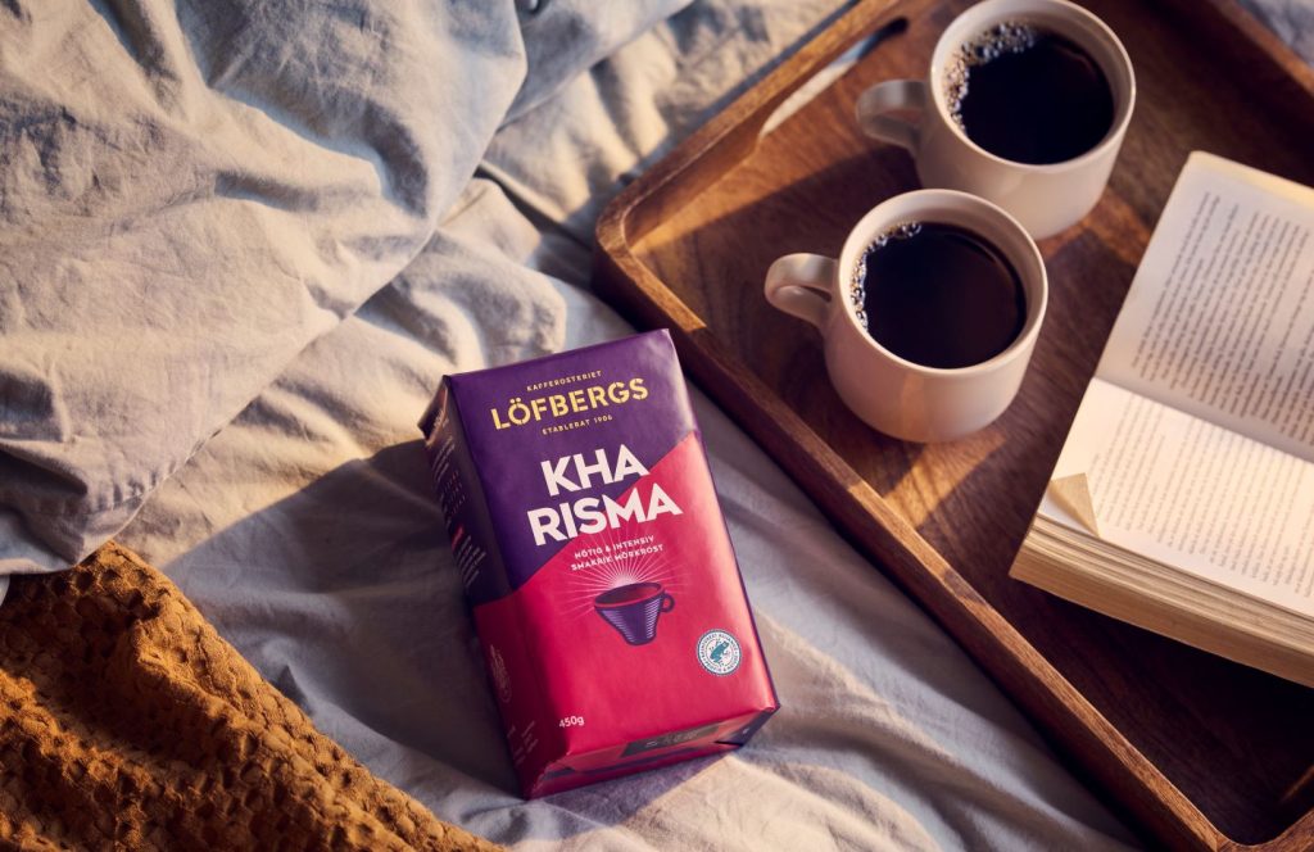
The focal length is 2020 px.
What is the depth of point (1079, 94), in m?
0.823
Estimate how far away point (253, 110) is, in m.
0.762
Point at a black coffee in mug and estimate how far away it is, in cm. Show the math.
Location: (938, 295)
Endpoints: (855, 271), (1025, 321)
Size in pixels = sqrt((1025 - 855)**2 + (321 - 271)**2) = 177 px
Actual size ~ 6.9 cm
Depth = focal length * actual size / size in pixels = 2020 * 6.9 / 177 = 78.7 cm
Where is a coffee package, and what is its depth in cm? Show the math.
Location: (598, 565)
Endpoints: (539, 359), (653, 765)
Size in pixels = sqrt((653 - 539)**2 + (765 - 359)**2) = 422 px
Actual size ~ 15.4 cm
Depth = focal length * actual size / size in pixels = 2020 * 15.4 / 422 = 73.7 cm
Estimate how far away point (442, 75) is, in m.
0.793
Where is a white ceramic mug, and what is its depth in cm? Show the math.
Location: (891, 374)
Endpoints: (785, 255), (1015, 394)
Size in pixels = sqrt((1015 - 785)**2 + (394 - 255)**2) = 269 px
Actual size ~ 10.4 cm
Depth = focal length * actual size / size in pixels = 2020 * 10.4 / 269 = 78.1 cm
